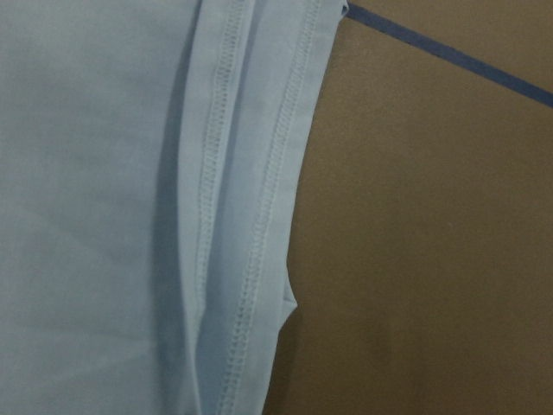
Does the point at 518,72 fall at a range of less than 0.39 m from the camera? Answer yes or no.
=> Yes
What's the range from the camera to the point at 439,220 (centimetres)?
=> 20.4 cm
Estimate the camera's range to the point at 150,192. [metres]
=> 0.169 m
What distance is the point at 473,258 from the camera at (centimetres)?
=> 20.3 cm
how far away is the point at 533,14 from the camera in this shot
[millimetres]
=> 261 mm
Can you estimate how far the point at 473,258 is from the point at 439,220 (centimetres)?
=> 2.6 cm
